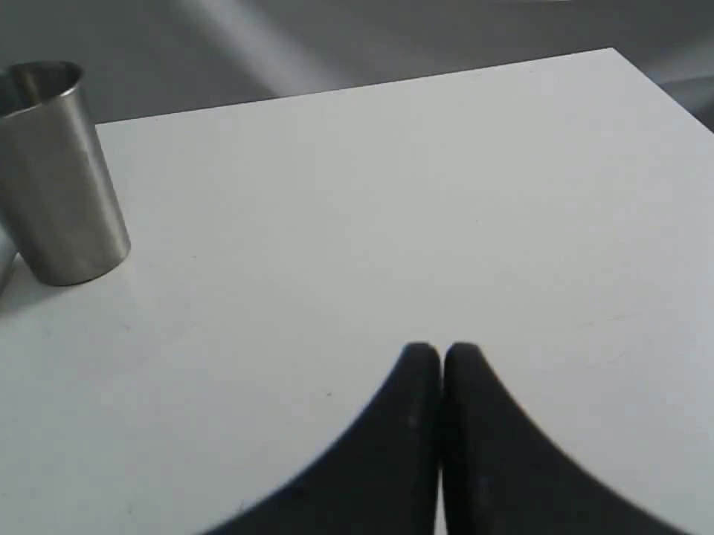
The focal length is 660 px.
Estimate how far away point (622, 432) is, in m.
0.317
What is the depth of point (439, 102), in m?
0.648
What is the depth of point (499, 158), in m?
0.549
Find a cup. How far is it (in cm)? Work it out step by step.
Pixel: (44, 175)
Edge pixels: (6, 67), (67, 285)
Size in the image = sqrt((67 - 6)^2 + (285 - 67)^2) = 226 px
True size: about 14.7 cm
Distance = focal length * true size / size in the image = 660 * 14.7 / 226 = 42.9 cm
